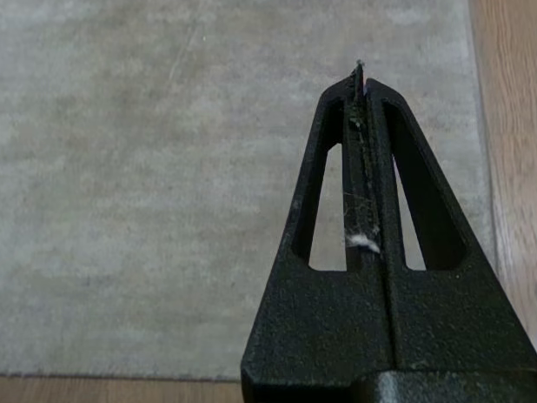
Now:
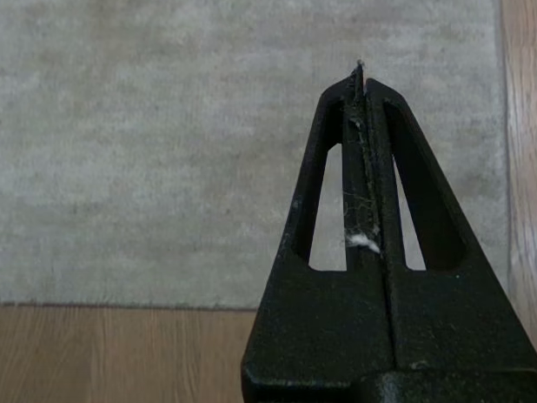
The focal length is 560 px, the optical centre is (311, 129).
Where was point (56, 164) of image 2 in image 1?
[73, 239]
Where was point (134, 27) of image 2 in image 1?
[153, 116]
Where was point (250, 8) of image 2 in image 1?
[258, 101]
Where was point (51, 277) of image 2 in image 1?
[60, 348]
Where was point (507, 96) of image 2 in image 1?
[491, 178]
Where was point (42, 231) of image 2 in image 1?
[54, 303]
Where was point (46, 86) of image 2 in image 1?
[70, 168]
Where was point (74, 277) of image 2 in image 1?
[82, 348]
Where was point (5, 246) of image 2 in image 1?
[18, 318]
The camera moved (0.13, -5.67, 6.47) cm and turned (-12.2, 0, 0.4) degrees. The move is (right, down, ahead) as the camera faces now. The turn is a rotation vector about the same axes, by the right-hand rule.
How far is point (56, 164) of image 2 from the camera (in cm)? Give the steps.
Match in image 1: (73, 239)
Lens distortion: small
Without the rotation = (73, 239) rotated by (12.2, 0, -0.4) degrees = (78, 120)
Disparity in y = 120 - 164 = -44 px
Pixels from centre = 120 - 129 = -9 px
Depth = (focal length × move down - pixels from centre × move ahead) / disparity = (560 × (-5.67) - (-9) × 6.47) / (-44) = (-3175.2 - (-58.23)) / (-44) = -3116.97 / (-44) = 70.8 cm
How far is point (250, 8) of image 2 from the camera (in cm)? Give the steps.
Match in image 1: (258, 101)
Lens distortion: small
Without the rotation = (258, 101) rotated by (12.2, 0, -0.4) degrees = (256, -21)
Disparity in y = -21 - 8 = -29 px
Pixels from centre = -21 - 129 = -150 px
Depth = (focal length × move down - pixels from centre × move ahead) / disparity = (560 × (-5.67) - (-150) × 6.47) / (-29) = (-3175.2 - (-970.5)) / (-29) = -2204.7 / (-29) = 76.0 cm
